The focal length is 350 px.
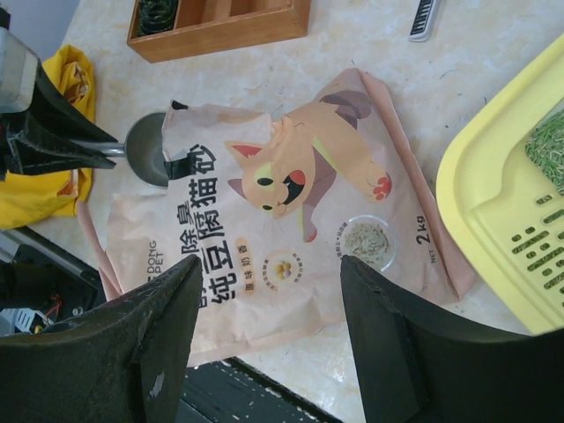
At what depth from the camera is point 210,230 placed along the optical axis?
0.310 metres

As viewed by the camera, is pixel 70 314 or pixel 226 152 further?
pixel 70 314

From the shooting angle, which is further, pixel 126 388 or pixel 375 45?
pixel 375 45

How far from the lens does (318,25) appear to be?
42.6cm

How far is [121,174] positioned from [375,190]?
1.274ft

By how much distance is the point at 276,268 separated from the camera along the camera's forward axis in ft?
1.007

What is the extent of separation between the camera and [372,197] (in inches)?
11.41

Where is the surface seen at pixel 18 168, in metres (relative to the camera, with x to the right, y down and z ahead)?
(-0.229, -0.040, 0.297)

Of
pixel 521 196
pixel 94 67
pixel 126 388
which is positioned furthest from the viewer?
pixel 94 67

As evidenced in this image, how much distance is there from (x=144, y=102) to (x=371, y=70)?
13.30 inches

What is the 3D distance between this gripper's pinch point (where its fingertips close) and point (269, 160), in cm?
16.1

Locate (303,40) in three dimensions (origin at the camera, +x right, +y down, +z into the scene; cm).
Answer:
(2.7, -21.7, 43.0)

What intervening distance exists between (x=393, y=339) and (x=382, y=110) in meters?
0.298

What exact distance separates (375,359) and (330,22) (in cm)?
42.5

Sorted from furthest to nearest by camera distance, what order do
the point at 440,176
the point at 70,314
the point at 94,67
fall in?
the point at 94,67 > the point at 70,314 > the point at 440,176

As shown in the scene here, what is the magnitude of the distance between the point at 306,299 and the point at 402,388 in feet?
0.688

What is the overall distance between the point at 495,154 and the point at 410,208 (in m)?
0.078

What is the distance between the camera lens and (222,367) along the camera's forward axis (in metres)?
0.383

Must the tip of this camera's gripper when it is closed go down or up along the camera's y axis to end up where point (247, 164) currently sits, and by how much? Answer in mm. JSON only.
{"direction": "up", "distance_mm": 63}

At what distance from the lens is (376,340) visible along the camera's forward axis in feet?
0.319

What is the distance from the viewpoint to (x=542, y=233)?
218 millimetres

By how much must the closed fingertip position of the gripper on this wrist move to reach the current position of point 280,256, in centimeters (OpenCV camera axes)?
(0.3, 1.8, 16.0)

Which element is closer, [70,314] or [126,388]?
[126,388]

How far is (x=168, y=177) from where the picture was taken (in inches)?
12.77

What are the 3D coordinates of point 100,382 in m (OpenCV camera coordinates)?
(-0.032, 0.030, 0.061)

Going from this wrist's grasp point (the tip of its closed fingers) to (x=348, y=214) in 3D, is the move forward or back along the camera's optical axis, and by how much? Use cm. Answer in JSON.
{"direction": "forward", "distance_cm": 15.0}

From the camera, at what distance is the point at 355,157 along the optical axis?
29.7 centimetres
